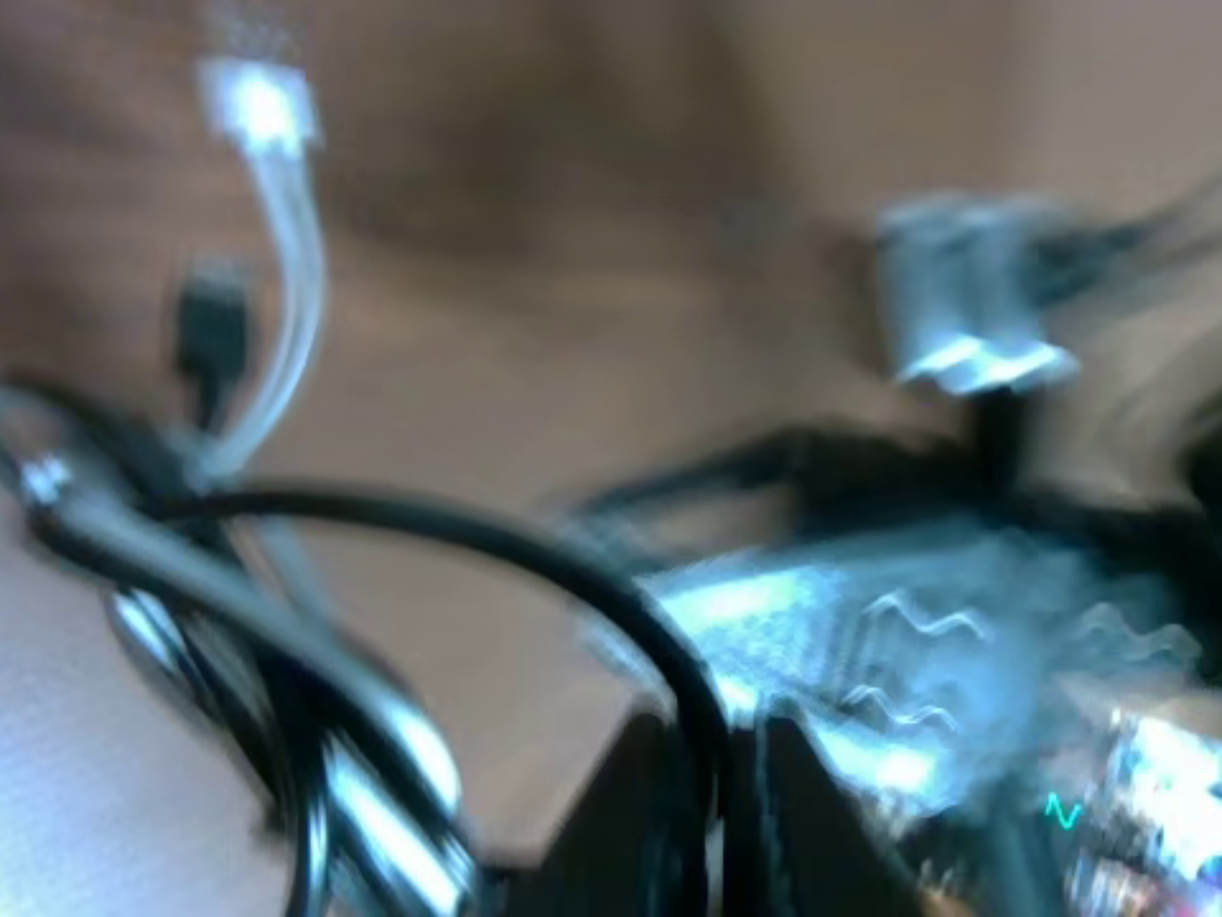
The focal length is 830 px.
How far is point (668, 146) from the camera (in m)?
0.39
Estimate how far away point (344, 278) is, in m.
0.26
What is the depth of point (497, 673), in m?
0.34
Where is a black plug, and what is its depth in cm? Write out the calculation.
Pixel: (212, 304)
Endpoints: (208, 429), (216, 269)
Size in pixels = sqrt((216 - 208)**2 + (429 - 269)**2) = 160 px
True size ~ 4.5 cm
Distance from the camera = focal length * true size / size in pixels = 830 * 4.5 / 160 = 23.3 cm
